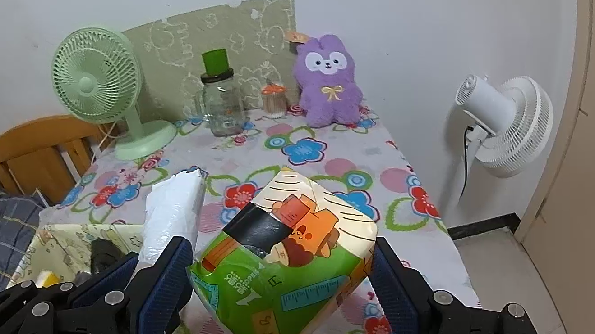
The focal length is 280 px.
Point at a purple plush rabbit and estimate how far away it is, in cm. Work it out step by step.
Location: (324, 66)
Edges: (300, 86), (354, 76)
Apparent span = sqrt((354 - 300)^2 + (86 - 76)^2) = 55 px
Real span ≈ 12.0 cm
Depth = focal length * real span / apparent span = 280 * 12.0 / 55 = 61.1 cm
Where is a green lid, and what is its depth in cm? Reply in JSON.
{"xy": [216, 58], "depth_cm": 52.2}
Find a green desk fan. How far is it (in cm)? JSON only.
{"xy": [96, 68], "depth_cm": 41.8}
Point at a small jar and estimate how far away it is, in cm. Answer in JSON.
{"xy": [274, 92], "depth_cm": 59.6}
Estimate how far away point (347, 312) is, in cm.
25.2
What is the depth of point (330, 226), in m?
0.107
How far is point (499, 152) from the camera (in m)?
0.524
